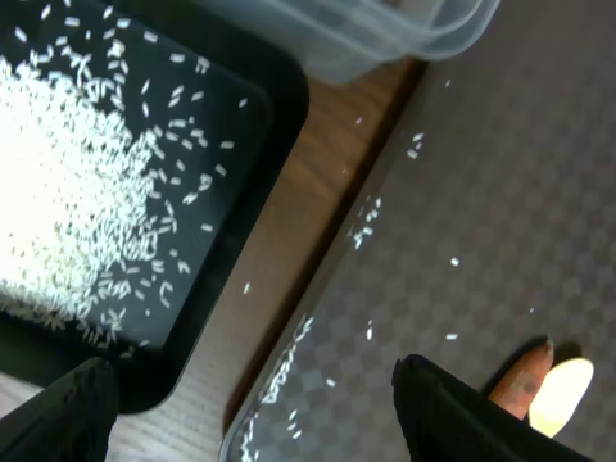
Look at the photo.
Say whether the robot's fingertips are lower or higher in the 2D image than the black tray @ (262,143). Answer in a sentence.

The robot's fingertips are lower in the 2D image.

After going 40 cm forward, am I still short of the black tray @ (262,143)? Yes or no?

no

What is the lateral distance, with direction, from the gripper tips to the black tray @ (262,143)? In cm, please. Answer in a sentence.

To line the gripper up with the black tray @ (262,143), it needs to move 0.6 cm to the right.

